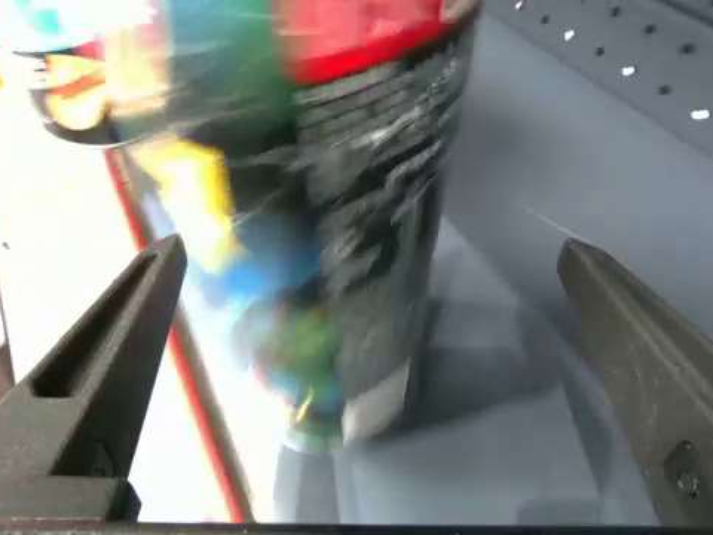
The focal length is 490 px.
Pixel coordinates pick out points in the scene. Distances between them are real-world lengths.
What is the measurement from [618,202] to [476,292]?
103 mm

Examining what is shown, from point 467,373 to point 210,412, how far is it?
0.348 ft

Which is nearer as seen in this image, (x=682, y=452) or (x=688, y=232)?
(x=682, y=452)

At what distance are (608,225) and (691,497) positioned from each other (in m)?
0.200

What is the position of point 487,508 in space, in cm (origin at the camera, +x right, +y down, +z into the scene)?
(4.6, 8.4, 16.9)

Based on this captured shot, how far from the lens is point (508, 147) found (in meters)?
0.296

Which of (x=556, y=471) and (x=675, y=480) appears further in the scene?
(x=556, y=471)

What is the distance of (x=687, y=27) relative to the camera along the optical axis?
0.272 meters

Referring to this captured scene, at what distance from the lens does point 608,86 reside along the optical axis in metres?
0.326

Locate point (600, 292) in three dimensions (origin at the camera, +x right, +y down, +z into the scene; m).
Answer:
(0.052, 0.005, 0.105)

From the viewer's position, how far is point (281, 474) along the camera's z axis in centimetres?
17.6

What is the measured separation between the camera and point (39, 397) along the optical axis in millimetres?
72

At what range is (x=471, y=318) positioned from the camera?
0.715ft

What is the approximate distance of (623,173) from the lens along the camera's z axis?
279 millimetres

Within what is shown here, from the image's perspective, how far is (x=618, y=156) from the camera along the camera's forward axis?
11.32 inches

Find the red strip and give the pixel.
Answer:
(193, 396)

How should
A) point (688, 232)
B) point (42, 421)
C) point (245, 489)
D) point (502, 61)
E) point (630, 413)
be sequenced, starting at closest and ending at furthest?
point (42, 421)
point (630, 413)
point (245, 489)
point (688, 232)
point (502, 61)

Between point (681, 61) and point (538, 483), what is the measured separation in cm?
25.1
